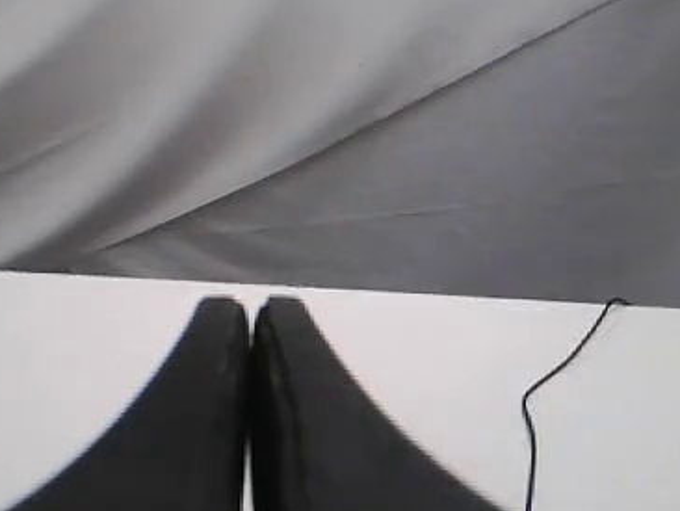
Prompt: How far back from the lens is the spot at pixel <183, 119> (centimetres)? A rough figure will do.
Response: approximately 135 cm

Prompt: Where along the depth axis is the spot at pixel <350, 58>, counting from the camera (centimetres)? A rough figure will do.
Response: approximately 125 cm

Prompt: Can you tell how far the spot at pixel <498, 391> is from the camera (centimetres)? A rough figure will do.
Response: approximately 66 cm

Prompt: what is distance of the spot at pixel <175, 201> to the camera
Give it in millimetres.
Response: approximately 1436 mm

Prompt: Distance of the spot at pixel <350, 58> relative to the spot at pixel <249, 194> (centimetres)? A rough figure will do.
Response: approximately 27 cm

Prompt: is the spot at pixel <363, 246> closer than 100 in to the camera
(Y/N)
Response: Y

